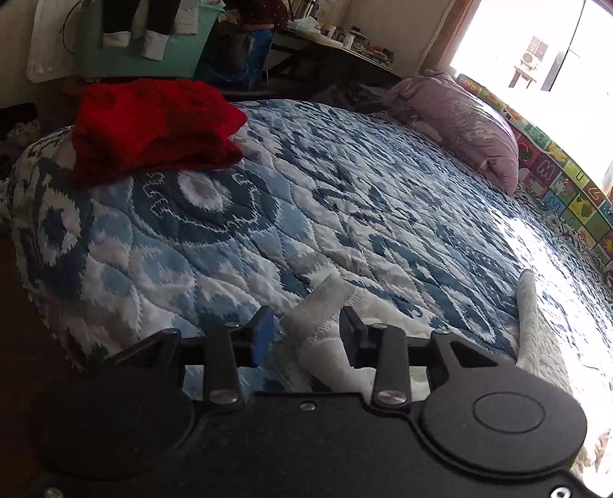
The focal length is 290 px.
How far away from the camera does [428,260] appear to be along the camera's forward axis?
0.33 m

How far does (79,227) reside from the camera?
0.575 feet

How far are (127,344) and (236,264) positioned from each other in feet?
0.33

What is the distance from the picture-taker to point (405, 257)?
0.31 metres

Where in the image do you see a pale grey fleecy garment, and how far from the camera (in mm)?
[322,310], 182 mm

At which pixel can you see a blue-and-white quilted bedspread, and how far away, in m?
(238,215), 0.252 m

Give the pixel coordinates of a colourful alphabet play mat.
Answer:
(552, 169)

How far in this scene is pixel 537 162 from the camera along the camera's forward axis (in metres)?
1.24

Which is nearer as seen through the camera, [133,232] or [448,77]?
[133,232]

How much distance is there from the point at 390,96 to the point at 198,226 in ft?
4.08

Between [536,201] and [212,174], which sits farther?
[536,201]

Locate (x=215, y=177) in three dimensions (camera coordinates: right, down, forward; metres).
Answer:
(-0.096, -0.073, 0.280)

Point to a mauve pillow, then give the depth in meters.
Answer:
(464, 123), 0.989 meters

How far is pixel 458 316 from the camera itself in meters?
0.27

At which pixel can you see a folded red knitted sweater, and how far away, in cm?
[153,123], 23.0 cm

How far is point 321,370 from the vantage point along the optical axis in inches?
6.14

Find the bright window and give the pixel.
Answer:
(536,42)

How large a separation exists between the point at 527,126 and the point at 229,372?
6.119ft

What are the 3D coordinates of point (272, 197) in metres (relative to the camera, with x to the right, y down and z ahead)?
(-0.037, -0.052, 0.293)

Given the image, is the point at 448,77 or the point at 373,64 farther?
the point at 373,64

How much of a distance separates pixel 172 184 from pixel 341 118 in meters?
0.58

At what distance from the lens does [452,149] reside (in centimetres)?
108.1

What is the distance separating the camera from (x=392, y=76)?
1.42m
